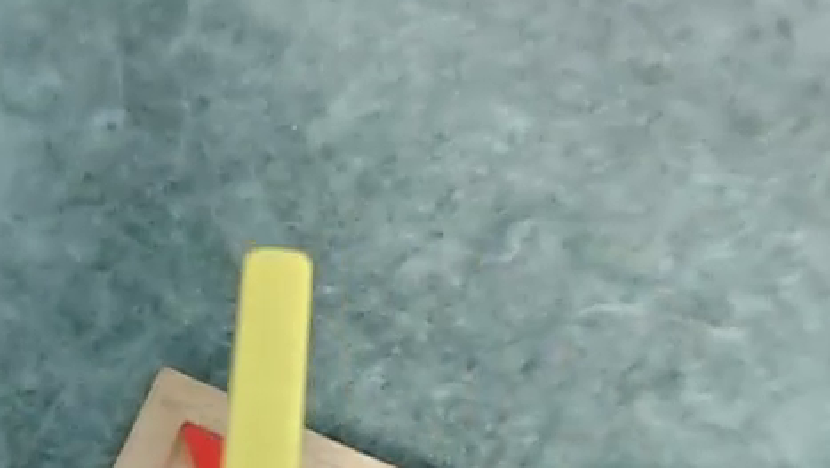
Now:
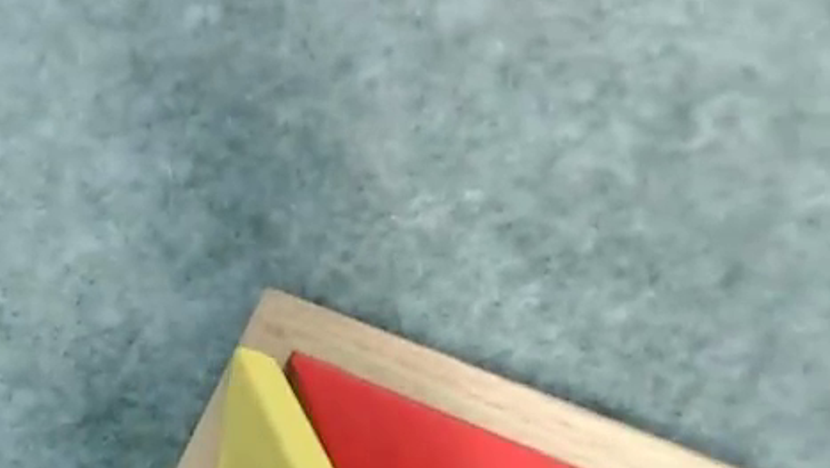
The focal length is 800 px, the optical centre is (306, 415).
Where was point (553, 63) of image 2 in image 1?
[401, 178]
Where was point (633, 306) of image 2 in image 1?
[454, 386]
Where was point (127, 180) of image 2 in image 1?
[42, 258]
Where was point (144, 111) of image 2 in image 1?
[57, 196]
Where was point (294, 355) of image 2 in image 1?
[185, 424]
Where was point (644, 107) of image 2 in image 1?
[471, 221]
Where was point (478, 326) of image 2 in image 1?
[334, 398]
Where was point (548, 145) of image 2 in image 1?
[394, 248]
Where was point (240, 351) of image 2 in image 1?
[142, 423]
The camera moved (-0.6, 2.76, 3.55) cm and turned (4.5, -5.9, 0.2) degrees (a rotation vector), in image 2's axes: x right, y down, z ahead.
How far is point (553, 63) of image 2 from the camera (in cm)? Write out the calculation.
In image 1: (401, 178)
Lens distortion: small
Corrected for the turn = (401, 178) rotated by (-4.5, 5.9, -0.2) degrees = (482, 241)
Shift in y = 241 - 63 = 178 px
Pixels from centre = 241 - 415 = -174 px
Depth = (focal length * move down - pixels from centre * move ahead) / shift = (800 * 2.76 - (-174) * 3.55) / 178 = (2208 - (-617.7)) / 178 = 2825.7 / 178 = 15.9 cm
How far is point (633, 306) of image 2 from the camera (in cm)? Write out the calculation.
In image 1: (454, 386)
Lens distortion: small
Corrected for the turn = (454, 386) rotated by (-4.5, 5.9, -0.2) degrees = (541, 448)
Shift in y = 448 - 306 = 142 px
Pixels from centre = 448 - 415 = 33 px
Depth = (focal length * move down - pixels from centre * move ahead) / shift = (800 * 2.76 - 33 * 3.55) / 142 = (2208 - 117.15) / 142 = 2090.85 / 142 = 14.7 cm
